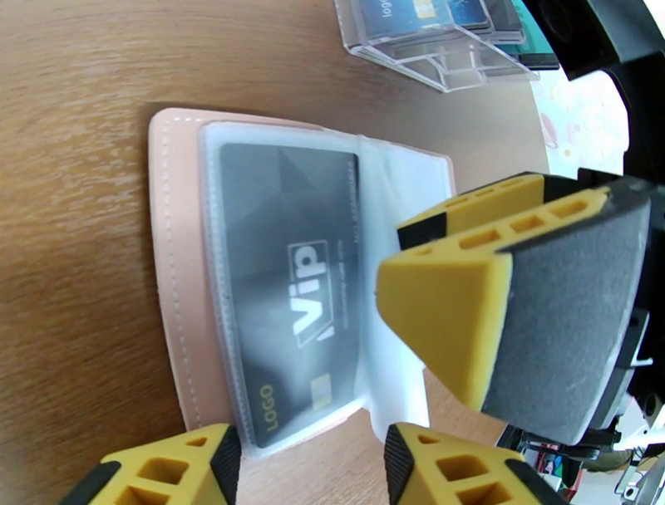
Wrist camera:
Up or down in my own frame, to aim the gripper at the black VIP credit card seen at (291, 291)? For pointing at the black VIP credit card seen at (291, 291), the required vertical shift in the gripper's own frame is up.
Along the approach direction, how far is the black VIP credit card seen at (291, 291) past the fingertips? The forward offset of the black VIP credit card seen at (291, 291) from the gripper's fingertips along the gripper's pointing direction is 2.6 cm.
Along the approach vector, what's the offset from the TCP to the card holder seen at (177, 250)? Projected onto the approach axis, the distance from the fingertips to the card holder seen at (177, 250) comes to 1.6 cm.
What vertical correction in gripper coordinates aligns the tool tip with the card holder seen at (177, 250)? The gripper's vertical error to the card holder seen at (177, 250), expressed in its own frame, is 4.9 cm up.
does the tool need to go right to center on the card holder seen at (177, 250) no
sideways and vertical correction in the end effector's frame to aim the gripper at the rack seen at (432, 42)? To line the gripper up with the rack seen at (432, 42) in its own frame, it should move 4.7 cm right and 11.1 cm up.
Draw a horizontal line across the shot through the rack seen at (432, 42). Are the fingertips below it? Yes.
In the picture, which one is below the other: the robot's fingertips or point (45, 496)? In the picture, point (45, 496) is below the robot's fingertips.
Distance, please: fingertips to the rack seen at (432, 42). The straight-line distance between the gripper tips and the rack seen at (432, 42) is 15.2 cm.
